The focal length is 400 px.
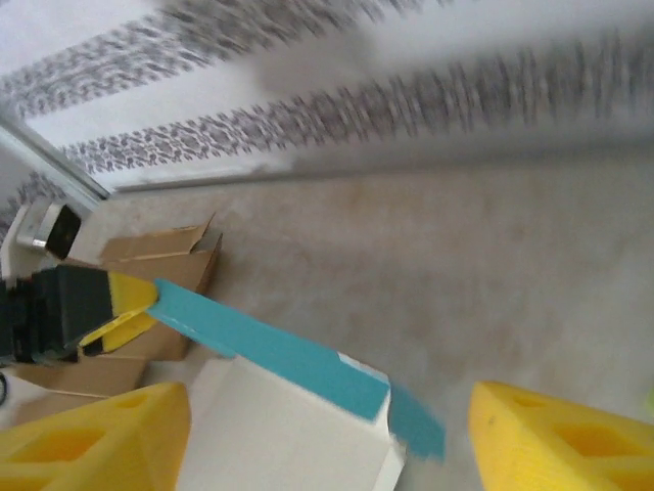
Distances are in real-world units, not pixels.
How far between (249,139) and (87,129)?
0.991 feet

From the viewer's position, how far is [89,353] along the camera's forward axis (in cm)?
33.7

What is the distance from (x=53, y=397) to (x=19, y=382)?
0.331 ft

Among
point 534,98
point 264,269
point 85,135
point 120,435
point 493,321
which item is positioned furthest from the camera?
point 85,135

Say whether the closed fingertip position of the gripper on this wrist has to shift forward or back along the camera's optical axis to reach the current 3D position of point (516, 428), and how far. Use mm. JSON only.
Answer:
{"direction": "back", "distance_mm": 20}

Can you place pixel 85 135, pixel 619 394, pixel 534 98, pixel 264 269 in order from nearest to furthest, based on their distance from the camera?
1. pixel 619 394
2. pixel 534 98
3. pixel 264 269
4. pixel 85 135

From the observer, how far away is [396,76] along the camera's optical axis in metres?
0.398

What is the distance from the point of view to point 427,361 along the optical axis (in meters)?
0.341

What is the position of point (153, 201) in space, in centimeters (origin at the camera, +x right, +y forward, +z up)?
(-29.7, 68.7, 8.4)

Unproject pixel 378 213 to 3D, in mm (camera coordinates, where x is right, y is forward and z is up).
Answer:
(58, 455, 41)

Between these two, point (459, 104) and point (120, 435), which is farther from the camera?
point (459, 104)

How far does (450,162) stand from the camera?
0.455 m

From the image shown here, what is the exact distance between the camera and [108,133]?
24.91 inches

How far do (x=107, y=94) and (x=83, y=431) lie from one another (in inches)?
23.74

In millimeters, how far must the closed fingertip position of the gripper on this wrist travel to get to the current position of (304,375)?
139

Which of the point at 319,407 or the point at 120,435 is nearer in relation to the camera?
the point at 120,435

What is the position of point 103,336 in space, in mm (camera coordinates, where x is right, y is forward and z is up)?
(-187, 333, -72)

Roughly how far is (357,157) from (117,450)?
1.561 ft

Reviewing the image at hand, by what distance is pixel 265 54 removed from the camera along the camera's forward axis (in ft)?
1.384

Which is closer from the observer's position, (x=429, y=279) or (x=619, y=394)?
(x=619, y=394)

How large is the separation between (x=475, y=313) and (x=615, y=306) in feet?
0.334

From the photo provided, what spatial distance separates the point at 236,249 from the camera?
0.524 meters

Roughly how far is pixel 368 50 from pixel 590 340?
0.314 meters

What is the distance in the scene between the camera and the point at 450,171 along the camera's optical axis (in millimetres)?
445

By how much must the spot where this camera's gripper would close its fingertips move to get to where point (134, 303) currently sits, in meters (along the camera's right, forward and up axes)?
(-0.146, 0.208, -0.005)

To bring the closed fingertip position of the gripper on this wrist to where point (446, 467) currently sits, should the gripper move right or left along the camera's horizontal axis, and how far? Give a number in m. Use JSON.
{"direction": "right", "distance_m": 0.086}

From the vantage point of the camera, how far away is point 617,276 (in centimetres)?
31.4
